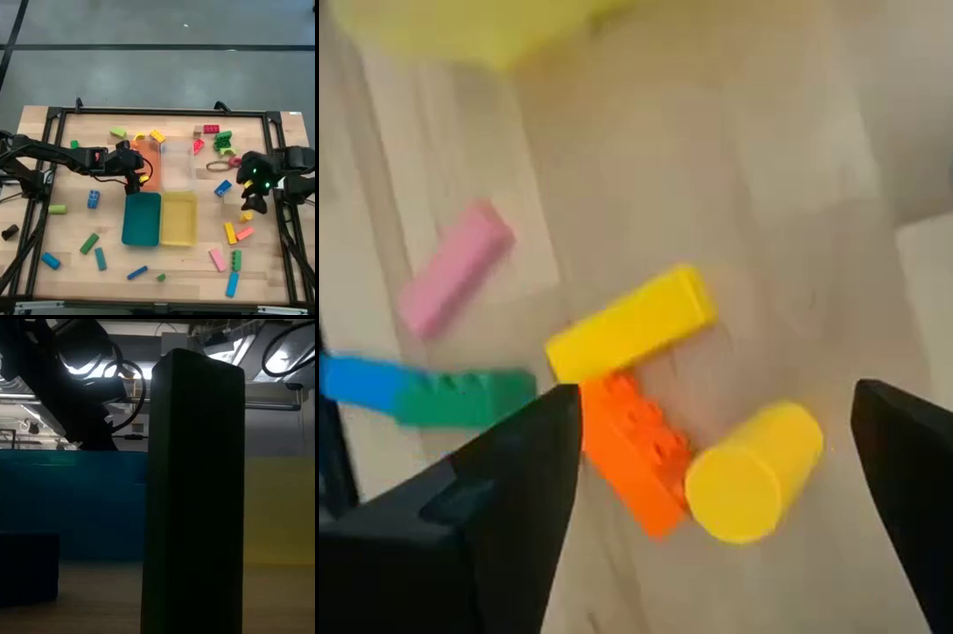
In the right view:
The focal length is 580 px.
[request] Please estimate the fingertips' distance from the short yellow cylinder block at column 755, row 471. [inches] No need to be exact.
[reply] About 2 in.
